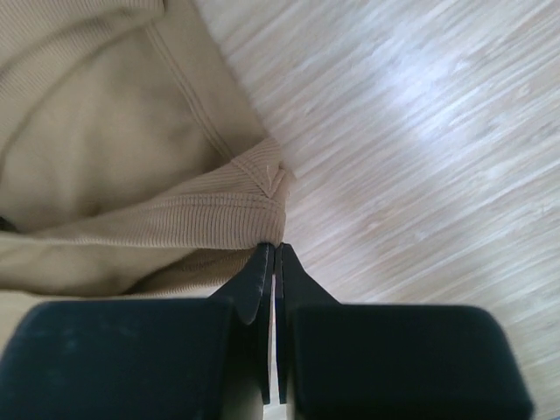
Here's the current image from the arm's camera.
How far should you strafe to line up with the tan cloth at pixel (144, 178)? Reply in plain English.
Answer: The side-to-side move that centers the gripper on the tan cloth at pixel (144, 178) is 68 mm to the left.
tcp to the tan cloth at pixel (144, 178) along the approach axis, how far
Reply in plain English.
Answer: The gripper's remaining advance to be level with the tan cloth at pixel (144, 178) is 43 mm.
